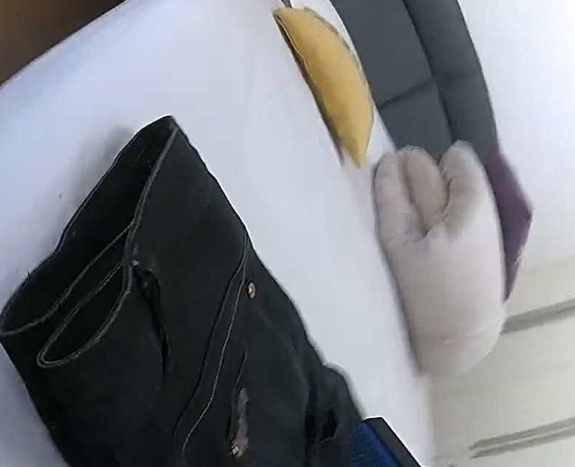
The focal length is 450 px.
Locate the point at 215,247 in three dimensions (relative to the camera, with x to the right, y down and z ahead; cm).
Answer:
(-4.2, 0.8, 26.3)

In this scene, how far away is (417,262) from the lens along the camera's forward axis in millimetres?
1388

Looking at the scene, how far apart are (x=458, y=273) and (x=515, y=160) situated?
131.3 centimetres

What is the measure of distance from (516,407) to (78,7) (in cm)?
322.2

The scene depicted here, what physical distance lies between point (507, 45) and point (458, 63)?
1.040 ft

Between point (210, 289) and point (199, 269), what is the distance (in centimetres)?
1.5

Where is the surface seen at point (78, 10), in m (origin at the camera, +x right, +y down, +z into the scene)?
(-0.619, -0.751, 1.242)

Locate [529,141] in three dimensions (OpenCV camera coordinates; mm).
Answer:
(1362, -533, 2232)

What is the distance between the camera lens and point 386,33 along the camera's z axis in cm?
190.6

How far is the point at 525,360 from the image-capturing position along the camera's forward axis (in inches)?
109.72

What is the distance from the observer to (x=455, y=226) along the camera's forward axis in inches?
56.72

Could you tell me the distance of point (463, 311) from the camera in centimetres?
140.4

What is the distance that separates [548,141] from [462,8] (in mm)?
867

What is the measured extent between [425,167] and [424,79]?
0.533m

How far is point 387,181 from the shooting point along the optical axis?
1803 millimetres

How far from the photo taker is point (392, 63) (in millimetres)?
1989

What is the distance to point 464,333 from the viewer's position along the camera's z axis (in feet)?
4.704

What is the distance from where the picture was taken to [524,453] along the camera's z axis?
8.116 feet
